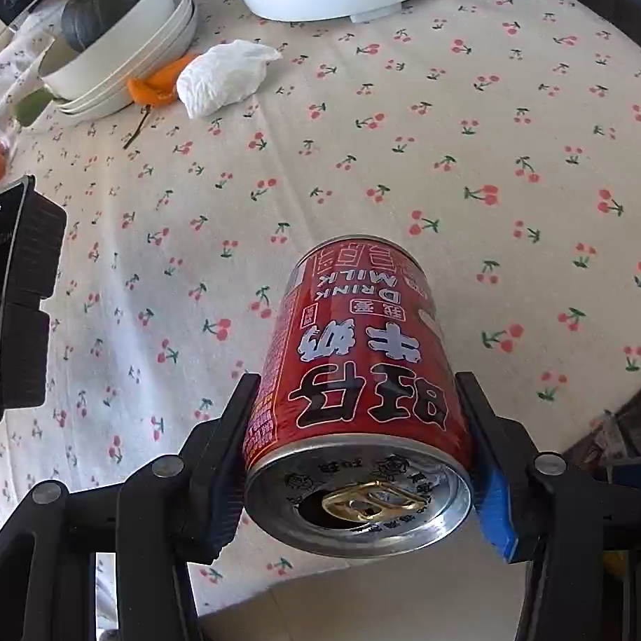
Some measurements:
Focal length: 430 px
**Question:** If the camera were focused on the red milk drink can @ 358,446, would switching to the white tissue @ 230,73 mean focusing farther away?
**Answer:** Yes

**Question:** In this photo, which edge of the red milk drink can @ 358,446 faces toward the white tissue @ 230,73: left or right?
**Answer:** Left

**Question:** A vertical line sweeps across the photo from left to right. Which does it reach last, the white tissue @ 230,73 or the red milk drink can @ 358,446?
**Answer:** The red milk drink can

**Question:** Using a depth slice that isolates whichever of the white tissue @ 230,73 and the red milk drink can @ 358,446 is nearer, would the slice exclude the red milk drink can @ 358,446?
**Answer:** No

